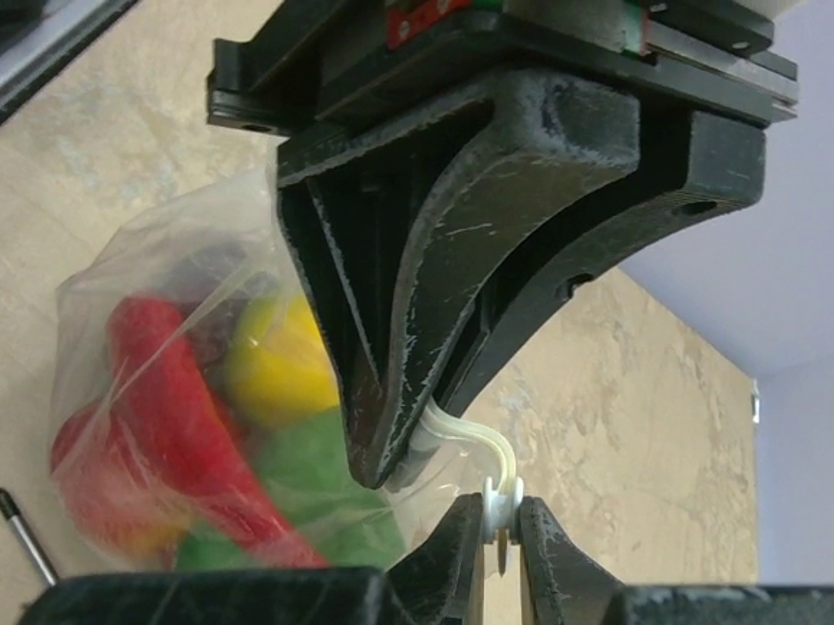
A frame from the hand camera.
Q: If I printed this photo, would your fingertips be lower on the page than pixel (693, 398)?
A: yep
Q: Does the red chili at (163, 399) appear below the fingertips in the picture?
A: nope
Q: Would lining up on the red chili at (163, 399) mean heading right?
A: nope
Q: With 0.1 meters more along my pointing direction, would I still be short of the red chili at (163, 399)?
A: nope
